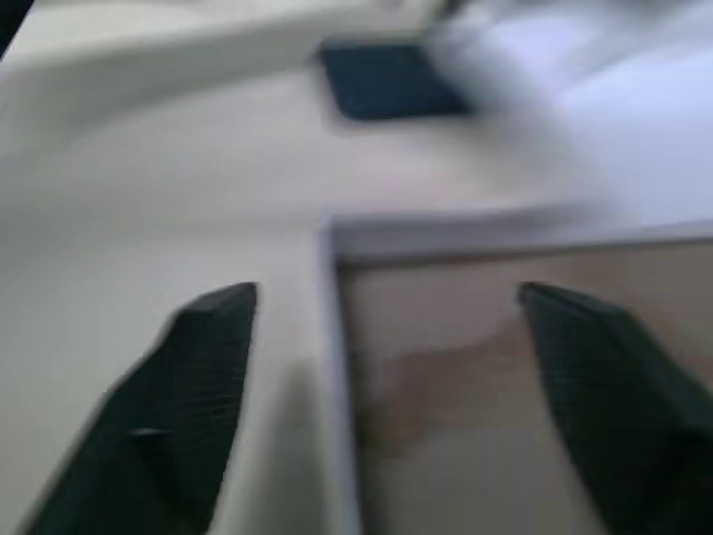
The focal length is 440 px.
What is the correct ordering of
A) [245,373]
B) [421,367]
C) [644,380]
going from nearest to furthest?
1. [644,380]
2. [245,373]
3. [421,367]

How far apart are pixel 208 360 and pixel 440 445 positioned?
6.1 centimetres

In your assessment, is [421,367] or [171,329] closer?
[171,329]

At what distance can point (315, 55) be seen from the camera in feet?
0.821

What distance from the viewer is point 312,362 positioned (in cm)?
11.5

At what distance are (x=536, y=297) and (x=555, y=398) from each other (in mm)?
21

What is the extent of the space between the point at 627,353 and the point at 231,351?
66 millimetres

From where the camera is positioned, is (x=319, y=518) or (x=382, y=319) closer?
(x=319, y=518)

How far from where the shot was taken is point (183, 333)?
7.0cm

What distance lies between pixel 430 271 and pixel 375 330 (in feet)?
0.095

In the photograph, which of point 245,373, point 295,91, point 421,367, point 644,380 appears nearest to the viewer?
point 644,380

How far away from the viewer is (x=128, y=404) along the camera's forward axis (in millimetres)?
61

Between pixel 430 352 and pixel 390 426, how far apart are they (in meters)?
0.024

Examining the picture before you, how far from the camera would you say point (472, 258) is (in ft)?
0.473

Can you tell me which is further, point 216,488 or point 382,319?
point 382,319

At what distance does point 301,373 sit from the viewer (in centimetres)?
11.2

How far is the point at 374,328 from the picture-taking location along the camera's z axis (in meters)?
0.126

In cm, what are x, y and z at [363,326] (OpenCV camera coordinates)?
(0.4, 1.7, 12.5)

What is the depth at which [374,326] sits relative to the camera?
0.126m

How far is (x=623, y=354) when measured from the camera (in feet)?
0.222

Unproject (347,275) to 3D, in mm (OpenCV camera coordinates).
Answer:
(-1, 3, 136)

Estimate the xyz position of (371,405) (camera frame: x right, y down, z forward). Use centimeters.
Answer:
(0.5, 3.5, 11.1)

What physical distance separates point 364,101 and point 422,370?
0.143 metres
